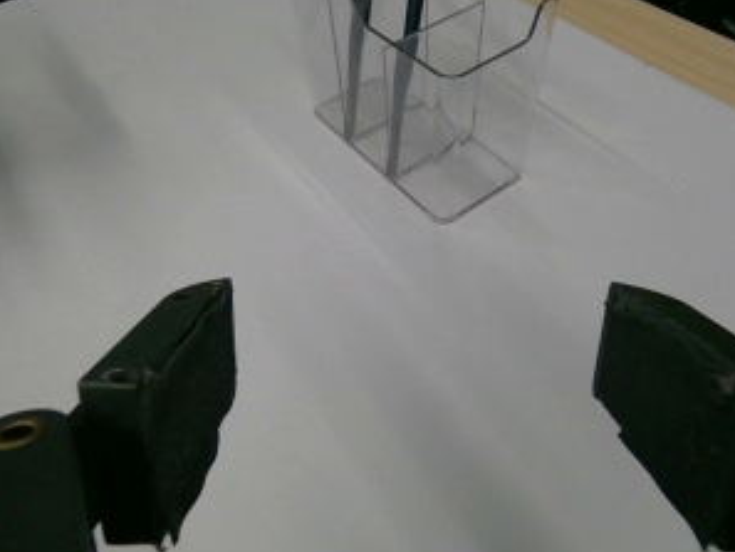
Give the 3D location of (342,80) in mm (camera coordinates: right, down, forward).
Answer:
(-13, -101, 278)

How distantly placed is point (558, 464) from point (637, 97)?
0.781 feet

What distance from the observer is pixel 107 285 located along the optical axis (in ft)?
0.895

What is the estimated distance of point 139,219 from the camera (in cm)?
29.9

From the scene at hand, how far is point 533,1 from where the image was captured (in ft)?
0.748

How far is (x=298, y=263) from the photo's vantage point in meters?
0.270

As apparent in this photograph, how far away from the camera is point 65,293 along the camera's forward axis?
27.2cm

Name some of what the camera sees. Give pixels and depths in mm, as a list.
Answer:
- holder (449,92): 212 mm

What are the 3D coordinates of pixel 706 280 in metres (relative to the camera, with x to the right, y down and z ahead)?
(0.154, 0.002, 0.245)

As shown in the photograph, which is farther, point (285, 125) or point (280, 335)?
point (285, 125)

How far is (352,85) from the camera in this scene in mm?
272

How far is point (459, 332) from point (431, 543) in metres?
0.087

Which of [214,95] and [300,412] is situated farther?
[214,95]

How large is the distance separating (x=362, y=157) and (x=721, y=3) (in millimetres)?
1704

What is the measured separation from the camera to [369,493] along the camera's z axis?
202 mm

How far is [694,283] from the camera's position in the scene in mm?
244

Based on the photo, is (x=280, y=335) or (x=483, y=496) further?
(x=280, y=335)

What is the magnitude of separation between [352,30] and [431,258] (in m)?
0.112
